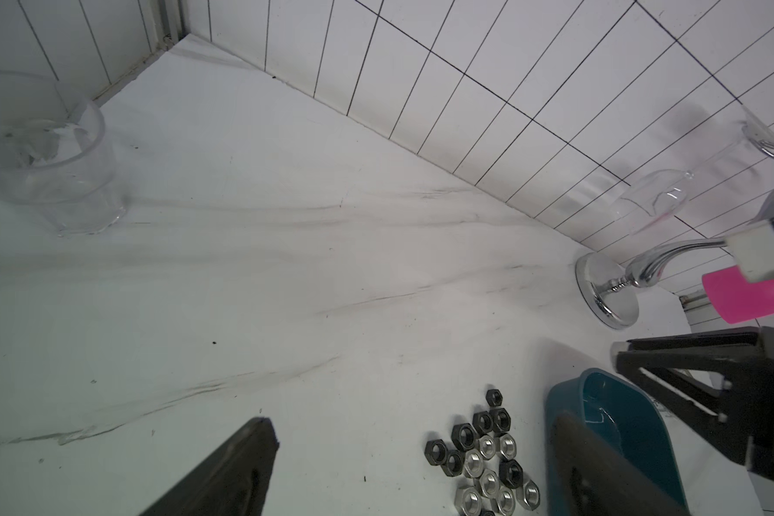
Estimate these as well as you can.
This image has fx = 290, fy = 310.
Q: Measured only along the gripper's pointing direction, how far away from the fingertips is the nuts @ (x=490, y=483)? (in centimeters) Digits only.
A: 11.7
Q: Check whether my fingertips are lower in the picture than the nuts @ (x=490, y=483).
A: no
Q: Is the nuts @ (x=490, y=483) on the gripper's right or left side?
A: right
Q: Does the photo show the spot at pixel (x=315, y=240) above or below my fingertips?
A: above
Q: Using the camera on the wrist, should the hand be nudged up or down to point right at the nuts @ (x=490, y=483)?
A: down
